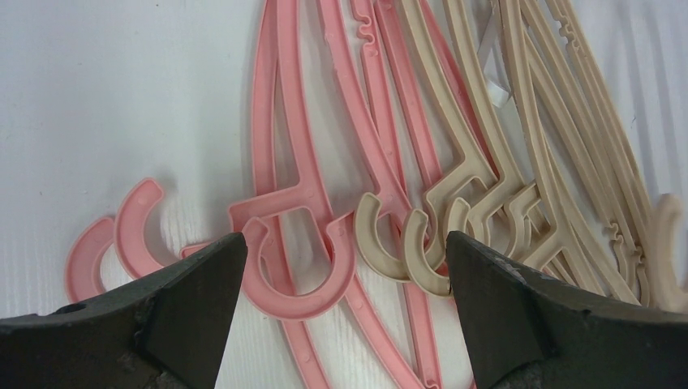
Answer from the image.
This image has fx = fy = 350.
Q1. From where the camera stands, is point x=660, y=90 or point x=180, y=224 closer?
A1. Point x=180, y=224 is the nearer one.

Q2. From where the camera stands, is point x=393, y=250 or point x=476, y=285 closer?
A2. Point x=476, y=285 is the nearer one.

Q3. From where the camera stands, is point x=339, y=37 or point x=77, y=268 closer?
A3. Point x=77, y=268 is the nearer one.

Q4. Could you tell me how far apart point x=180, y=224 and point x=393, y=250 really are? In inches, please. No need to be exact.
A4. Looks like 6 inches.

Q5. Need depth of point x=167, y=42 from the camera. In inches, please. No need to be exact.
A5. It's roughly 9 inches from the lens.

